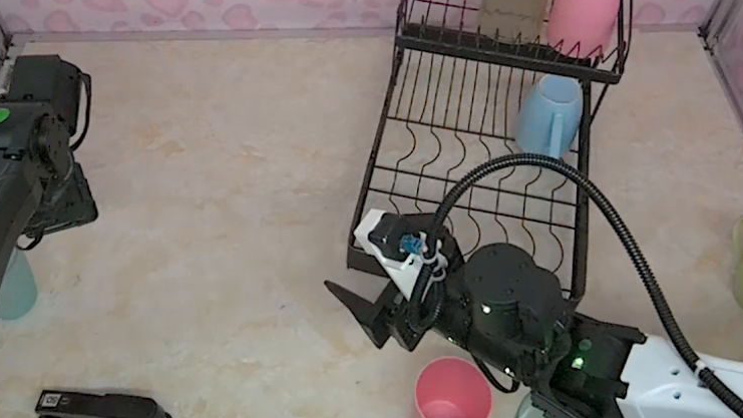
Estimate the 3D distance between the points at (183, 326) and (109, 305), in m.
0.099
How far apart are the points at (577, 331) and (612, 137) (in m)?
0.537
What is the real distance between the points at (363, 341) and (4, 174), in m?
0.522
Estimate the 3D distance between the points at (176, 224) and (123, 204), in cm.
8.3
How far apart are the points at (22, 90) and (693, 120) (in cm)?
94.3
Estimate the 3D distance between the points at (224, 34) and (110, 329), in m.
0.522
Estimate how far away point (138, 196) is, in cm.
103.8
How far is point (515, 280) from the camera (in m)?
0.583
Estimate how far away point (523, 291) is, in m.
0.574
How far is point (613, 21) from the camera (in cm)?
90.9
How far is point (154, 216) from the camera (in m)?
1.024
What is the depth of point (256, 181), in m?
1.051
